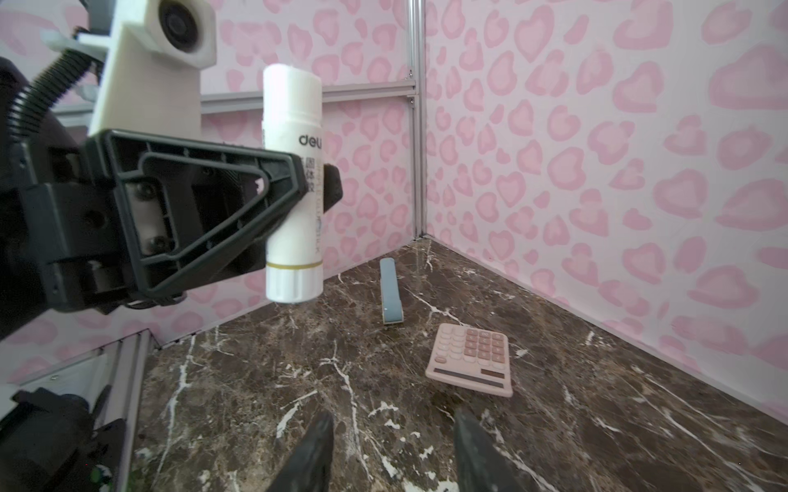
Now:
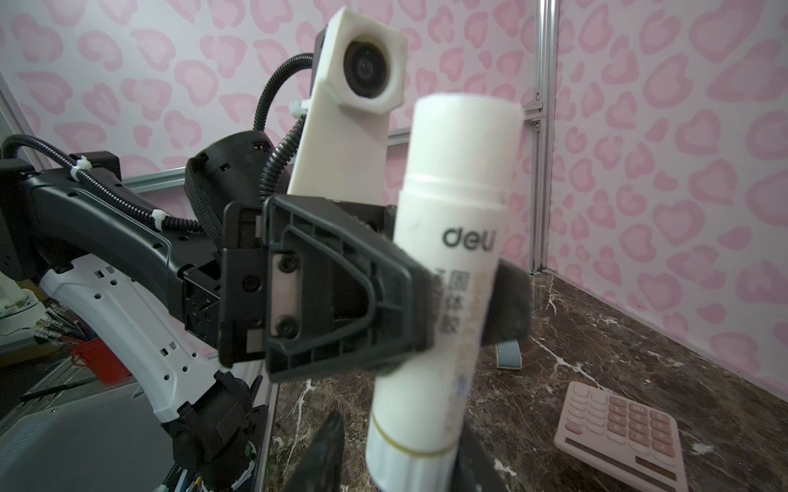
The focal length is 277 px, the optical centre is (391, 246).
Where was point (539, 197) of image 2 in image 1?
[417, 169]
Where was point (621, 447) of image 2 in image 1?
[472, 364]
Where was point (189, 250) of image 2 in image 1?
moved
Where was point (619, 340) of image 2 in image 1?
[475, 285]
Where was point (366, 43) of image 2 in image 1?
moved
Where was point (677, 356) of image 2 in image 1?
[511, 291]
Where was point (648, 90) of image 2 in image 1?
[490, 79]
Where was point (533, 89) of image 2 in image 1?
[407, 66]
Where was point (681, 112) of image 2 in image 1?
[511, 100]
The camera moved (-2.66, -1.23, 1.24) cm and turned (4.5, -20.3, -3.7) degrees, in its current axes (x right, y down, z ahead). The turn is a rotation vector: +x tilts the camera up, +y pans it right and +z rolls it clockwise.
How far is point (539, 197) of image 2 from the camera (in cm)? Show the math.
Same point in image 1: (417, 169)
Lens distortion: small
Corrected for the turn = (417, 169) rotated by (-4.5, 20.3, 3.7) degrees = (527, 191)
Disparity in x = 527 - 539 = -12 px
Pixels from centre = 527 - 391 = 136 px
Depth = (focal length · move right - pixels from centre · move ahead) / disparity = (277 · (-2.66) - 136 · 1.24) / (-12) = (-736.82 - 168.64) / (-12) = -905.46 / (-12) = 75.5 cm
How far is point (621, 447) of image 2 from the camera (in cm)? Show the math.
Same point in image 1: (472, 364)
Lens distortion: small, but non-square pixels can throw off triangulation
Depth ≈ 33.2 cm
